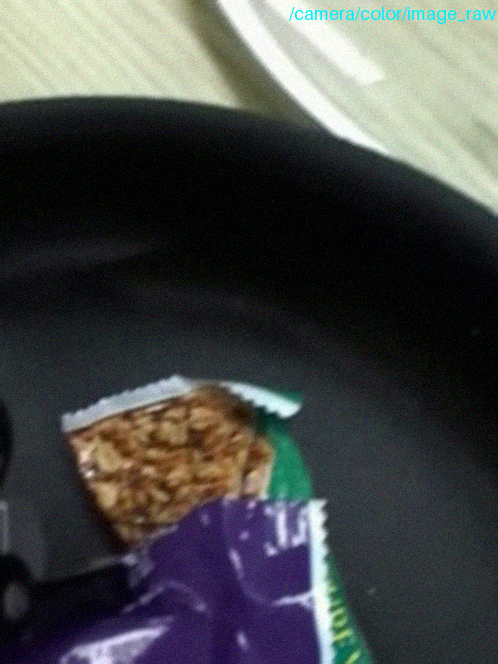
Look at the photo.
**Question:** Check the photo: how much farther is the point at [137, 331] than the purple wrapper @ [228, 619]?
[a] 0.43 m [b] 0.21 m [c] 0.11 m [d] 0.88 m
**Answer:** [c] 0.11 m

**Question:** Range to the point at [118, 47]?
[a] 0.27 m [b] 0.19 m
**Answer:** [a] 0.27 m

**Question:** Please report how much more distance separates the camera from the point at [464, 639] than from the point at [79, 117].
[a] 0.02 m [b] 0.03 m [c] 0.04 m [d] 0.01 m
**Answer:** [c] 0.04 m

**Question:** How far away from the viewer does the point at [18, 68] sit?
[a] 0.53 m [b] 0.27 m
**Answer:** [b] 0.27 m

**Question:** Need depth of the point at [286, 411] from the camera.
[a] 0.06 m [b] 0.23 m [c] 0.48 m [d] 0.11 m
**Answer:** [b] 0.23 m

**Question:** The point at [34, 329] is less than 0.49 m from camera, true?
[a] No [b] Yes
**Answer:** [b] Yes

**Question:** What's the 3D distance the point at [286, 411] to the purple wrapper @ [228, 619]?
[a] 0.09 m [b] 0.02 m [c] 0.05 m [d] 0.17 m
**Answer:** [a] 0.09 m

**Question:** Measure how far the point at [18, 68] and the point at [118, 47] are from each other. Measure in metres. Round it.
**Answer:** 0.03 m

